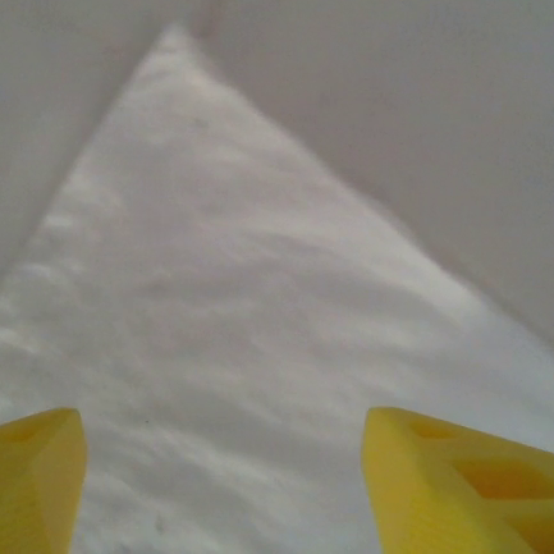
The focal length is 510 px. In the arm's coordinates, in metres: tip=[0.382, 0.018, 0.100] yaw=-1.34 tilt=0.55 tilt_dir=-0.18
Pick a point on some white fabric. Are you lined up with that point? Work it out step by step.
White fabric: pixel (207, 297)
Where the gripper would land: (168, 360)
Offset right in the image ≈ 0.013 m
Offset up in the image ≈ 0.022 m
Image right, in the arm's axes = (cos(yaw), sin(yaw)) = (cos(-1.34), sin(-1.34)) = (0.229, -0.973)
Image up, in the arm's axes = (-sin(yaw), cos(yaw)) = (0.973, 0.229)
Move = offset right × image right + offset up × image up = 0.013 × (0.229, -0.973) + 0.022 × (0.973, 0.229) = (0.024, -0.008) m
New position = tip + move = (0.382, 0.018) + (0.024, -0.008) = (0.406, 0.010) m
Distance to move = √(0.024² + (-0.008)²) = 0.025 m
Lined up (within 0.02 m)? 0.025 ≥ 0.02, so no
